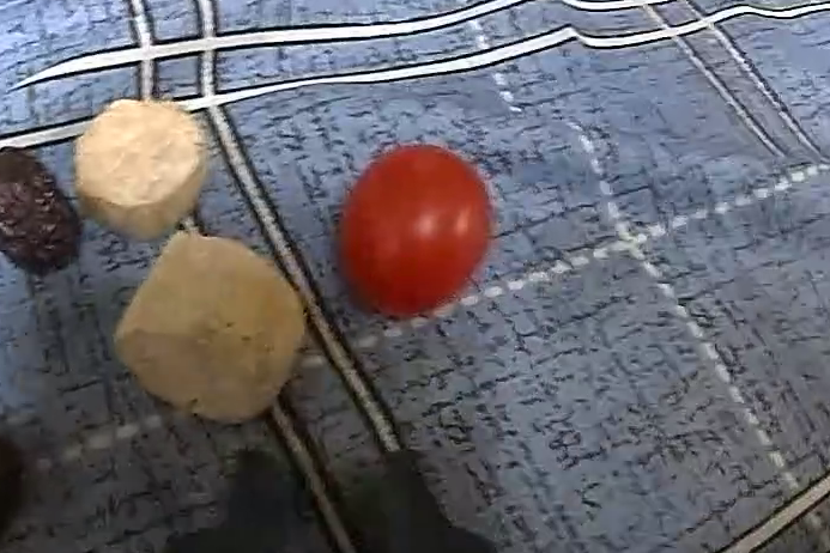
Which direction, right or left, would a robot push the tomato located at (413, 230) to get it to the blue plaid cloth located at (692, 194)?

right

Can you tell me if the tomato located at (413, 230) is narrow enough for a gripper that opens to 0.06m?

yes

